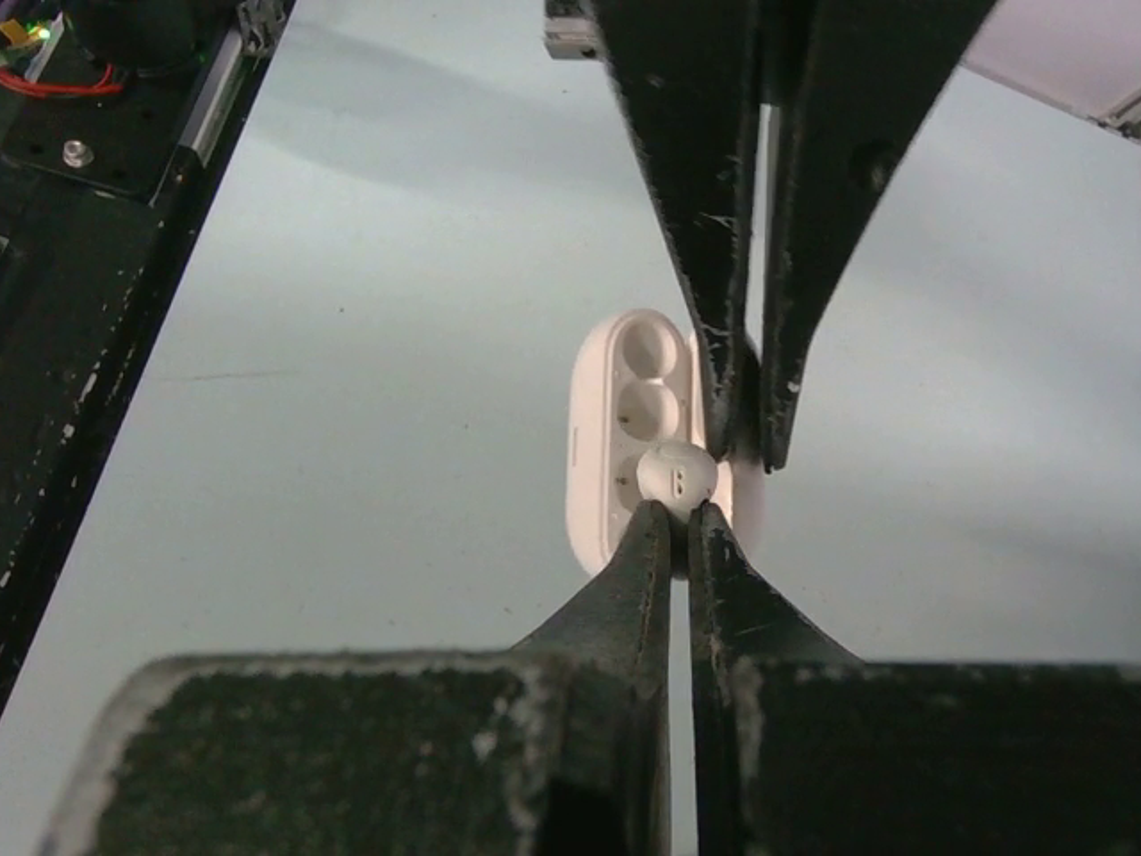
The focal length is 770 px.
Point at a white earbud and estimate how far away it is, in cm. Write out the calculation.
Position in the image: (676, 468)
Edge pixels: (641, 456), (712, 494)
Size in the image = √((712 − 641)² + (494 − 456)²) = 81 px
True size ≈ 1.6 cm
Distance from the camera = focal length × true size ÷ size in the image = 770 × 1.6 ÷ 81 = 15.2 cm
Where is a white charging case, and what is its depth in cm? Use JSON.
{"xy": [633, 387], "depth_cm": 17.5}
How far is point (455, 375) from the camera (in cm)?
46.3
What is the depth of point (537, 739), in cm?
3.3
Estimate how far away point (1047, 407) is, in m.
0.607
